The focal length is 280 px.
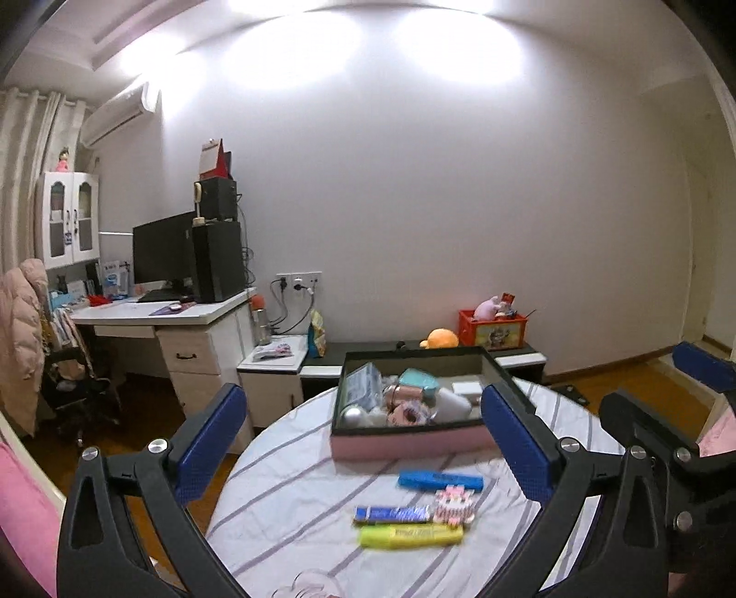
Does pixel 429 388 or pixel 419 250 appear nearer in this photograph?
pixel 429 388

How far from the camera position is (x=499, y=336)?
51.16 inches

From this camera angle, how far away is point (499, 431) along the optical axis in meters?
0.089

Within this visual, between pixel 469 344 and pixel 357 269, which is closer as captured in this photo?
pixel 469 344

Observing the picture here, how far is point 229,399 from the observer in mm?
92

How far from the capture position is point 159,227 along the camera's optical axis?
1.277 meters

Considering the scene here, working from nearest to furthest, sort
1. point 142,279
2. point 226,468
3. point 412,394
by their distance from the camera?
point 412,394, point 226,468, point 142,279

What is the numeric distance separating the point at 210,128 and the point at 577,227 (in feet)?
7.638

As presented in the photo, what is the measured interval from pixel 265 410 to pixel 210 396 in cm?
28.8

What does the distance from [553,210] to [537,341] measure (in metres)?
0.812

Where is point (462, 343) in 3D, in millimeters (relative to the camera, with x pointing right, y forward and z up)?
(542, 1432, -216)

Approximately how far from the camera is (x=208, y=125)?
128.4 centimetres

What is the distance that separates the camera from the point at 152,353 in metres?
1.698

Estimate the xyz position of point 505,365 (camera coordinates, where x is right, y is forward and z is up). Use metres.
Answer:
(0.661, 1.160, -0.285)

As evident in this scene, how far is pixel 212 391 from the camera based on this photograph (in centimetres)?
106.1

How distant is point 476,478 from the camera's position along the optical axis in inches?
10.65

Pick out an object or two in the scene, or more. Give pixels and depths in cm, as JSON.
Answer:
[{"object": "yellow highlighter", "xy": [411, 536], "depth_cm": 20.1}, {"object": "round striped table", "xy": [285, 497], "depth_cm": 26.5}, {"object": "pink box", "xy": [410, 444], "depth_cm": 32.3}, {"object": "blue marker", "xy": [439, 481], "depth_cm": 27.1}, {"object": "red crate", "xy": [492, 329], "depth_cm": 129.4}, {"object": "orange plush", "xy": [442, 339], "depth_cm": 123.4}]

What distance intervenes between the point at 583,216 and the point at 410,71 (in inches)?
54.00
